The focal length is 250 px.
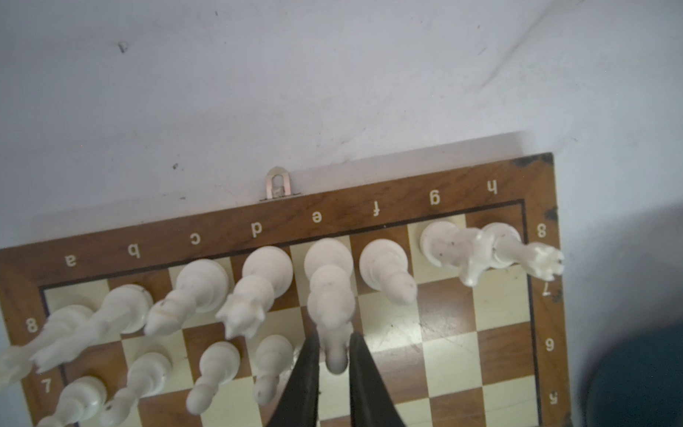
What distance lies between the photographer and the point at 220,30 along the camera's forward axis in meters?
0.108

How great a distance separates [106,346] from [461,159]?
0.177 meters

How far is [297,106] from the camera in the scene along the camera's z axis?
0.114 metres

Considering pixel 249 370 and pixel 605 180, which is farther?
pixel 605 180

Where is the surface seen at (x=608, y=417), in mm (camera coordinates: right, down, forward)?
(128, 92, 125)

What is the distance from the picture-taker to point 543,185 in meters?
0.111

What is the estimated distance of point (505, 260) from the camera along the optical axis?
0.331 feet

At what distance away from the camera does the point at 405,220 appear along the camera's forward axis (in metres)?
0.108

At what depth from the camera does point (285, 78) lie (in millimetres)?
112

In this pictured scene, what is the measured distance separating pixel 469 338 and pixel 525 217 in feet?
0.185

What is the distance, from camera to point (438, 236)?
10.0cm

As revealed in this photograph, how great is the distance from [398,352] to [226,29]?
0.511 feet

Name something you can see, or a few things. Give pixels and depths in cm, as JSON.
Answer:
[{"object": "white pawn", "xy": [336, 360], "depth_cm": 8.6}]

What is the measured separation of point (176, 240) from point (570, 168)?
18.8 centimetres

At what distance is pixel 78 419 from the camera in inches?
3.87

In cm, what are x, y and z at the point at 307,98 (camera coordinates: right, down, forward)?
(-1.6, -5.0, 11.4)

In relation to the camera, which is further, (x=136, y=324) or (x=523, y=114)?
(x=523, y=114)
